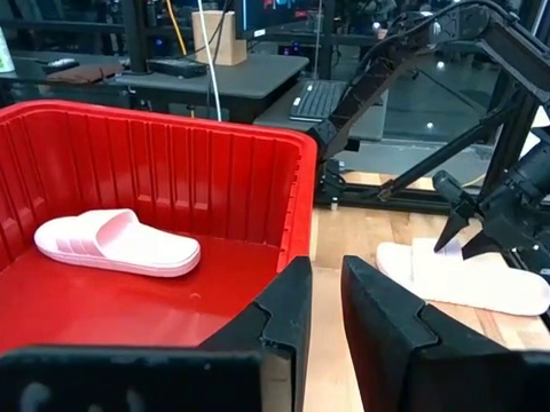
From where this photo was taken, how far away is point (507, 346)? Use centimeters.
~48.0 cm

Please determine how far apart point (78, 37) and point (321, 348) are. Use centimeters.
~382.8 cm

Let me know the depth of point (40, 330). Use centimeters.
~45.9 cm

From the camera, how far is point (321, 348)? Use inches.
~18.5 in

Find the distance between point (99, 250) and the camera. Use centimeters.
~53.5 cm

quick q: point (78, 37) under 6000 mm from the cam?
Yes

